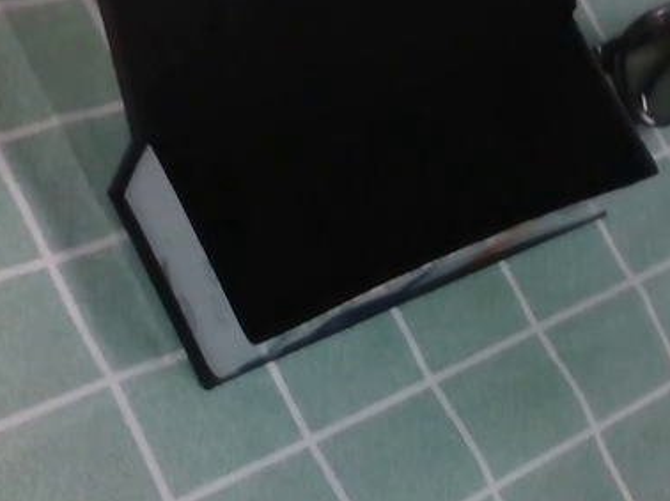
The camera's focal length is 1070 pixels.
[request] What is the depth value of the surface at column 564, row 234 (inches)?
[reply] 14.7 in
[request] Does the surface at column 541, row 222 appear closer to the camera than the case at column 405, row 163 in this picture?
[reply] nope
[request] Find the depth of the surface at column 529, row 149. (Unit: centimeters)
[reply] 33.9 cm
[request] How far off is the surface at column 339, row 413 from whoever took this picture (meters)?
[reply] 0.317 m
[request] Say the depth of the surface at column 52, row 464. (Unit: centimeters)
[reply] 28.2 cm
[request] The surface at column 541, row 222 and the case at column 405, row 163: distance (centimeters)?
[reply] 7.4 cm
